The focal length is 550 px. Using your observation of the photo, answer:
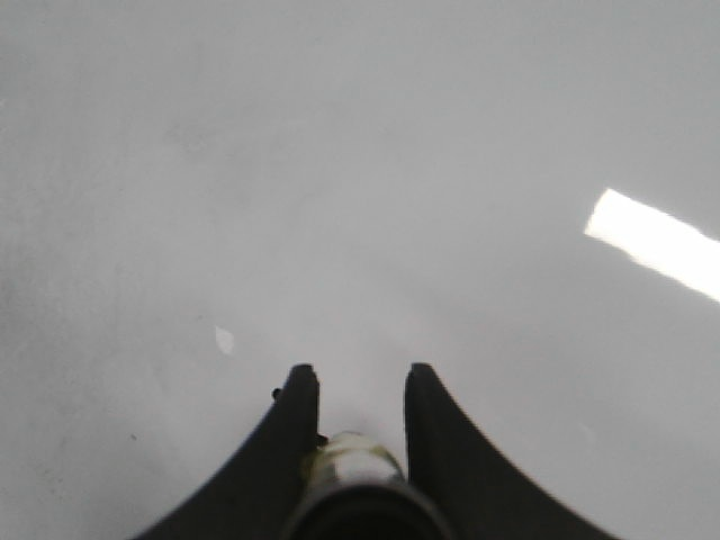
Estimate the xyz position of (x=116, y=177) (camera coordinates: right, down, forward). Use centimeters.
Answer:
(-10.1, -3.3, 22.5)

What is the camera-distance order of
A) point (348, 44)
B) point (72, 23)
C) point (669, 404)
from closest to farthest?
point (669, 404) < point (348, 44) < point (72, 23)

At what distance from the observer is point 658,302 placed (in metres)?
0.16

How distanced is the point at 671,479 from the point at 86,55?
277mm

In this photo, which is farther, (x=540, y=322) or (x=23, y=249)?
(x=23, y=249)

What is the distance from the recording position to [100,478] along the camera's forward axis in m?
0.19

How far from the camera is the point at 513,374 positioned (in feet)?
0.55

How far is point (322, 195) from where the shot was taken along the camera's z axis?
0.20 metres

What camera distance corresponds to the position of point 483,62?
0.20 m

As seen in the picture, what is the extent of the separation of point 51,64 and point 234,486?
25.2 centimetres

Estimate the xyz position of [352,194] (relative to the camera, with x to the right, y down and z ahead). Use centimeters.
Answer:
(-0.4, -2.3, 19.6)

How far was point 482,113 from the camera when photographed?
191 mm

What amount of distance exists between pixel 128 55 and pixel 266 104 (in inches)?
2.97

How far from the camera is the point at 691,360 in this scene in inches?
6.16

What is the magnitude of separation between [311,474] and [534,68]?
0.532ft

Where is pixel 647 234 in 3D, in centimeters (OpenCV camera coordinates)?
(8.6, -0.7, 16.8)

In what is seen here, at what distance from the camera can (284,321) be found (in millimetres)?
191

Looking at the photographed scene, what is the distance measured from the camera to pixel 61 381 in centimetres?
20.5

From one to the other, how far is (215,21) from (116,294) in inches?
4.73

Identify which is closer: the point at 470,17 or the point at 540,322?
the point at 540,322

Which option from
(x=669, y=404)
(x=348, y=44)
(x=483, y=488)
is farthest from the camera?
(x=348, y=44)

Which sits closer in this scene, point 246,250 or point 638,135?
point 638,135

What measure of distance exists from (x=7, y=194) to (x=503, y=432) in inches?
8.78
